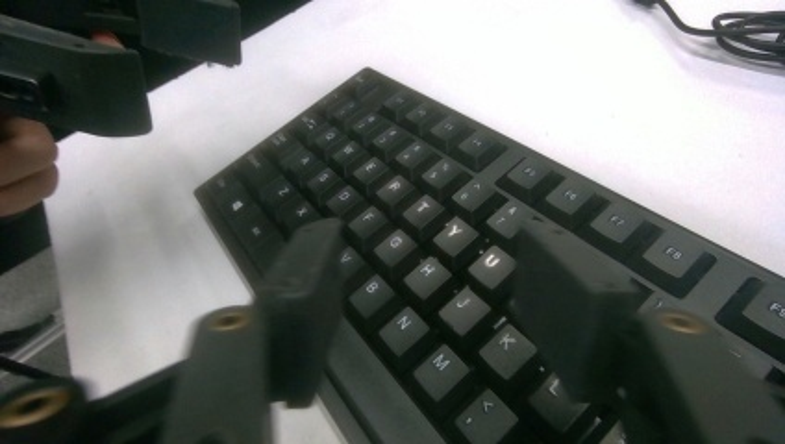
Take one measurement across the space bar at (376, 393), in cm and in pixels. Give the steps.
Actual size ≈ 1.6 cm
Edge pixels: (354, 412), (394, 380)
Size in the image = √((394 − 354)² + (412 − 380)²) = 51 px
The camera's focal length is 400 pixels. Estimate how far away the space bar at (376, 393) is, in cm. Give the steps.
Depth = focal length × actual size / size in the image = 400 × 1.6 / 51 = 12.5 cm
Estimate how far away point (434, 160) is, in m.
0.183
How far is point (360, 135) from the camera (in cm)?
20.5
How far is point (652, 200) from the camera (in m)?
0.166
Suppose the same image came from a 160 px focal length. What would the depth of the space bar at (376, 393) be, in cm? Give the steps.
Depth = focal length × actual size / size in the image = 160 × 1.6 / 51 = 5.0 cm
